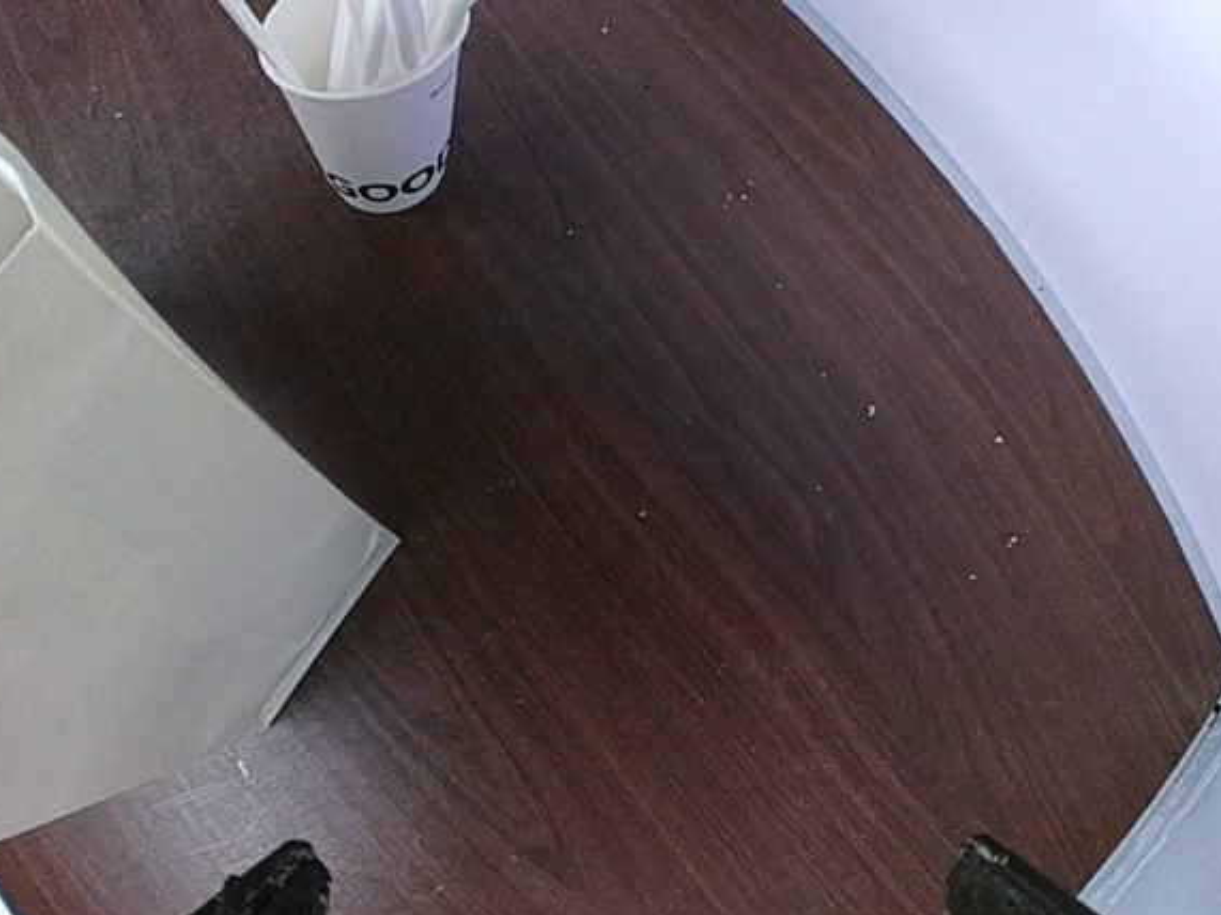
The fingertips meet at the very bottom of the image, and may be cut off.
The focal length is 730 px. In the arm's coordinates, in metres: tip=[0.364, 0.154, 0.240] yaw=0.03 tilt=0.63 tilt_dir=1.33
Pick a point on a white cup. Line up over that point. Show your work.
White cup: at (377, 140)
Spot straight below the gripper: (542, 728)
Gap right in the picture ≈ -0.079 m
Gap up in the picture ≈ 0.243 m
Picture right, in the arm's axes = (cos(yaw), sin(yaw)) = (cos(0.03), sin(0.03)) = (1.000, 0.030)
Picture up, in the arm's axes = (-sin(yaw), cos(yaw)) = (-0.030, 1.000)
Move = gap right * picture right + gap up * picture up = -0.079 * (1.000, 0.030) + 0.243 * (-0.030, 1.000) = (-0.086, 0.241) m
New position = tip + move = (0.364, 0.154) + (-0.086, 0.241) = (0.278, 0.395) m
Length of the move = sqrt((-0.086)^2 + 0.241^2) = 0.256 m
Lined up already (within 0.02 m)? 0.256 >= 0.02, so no
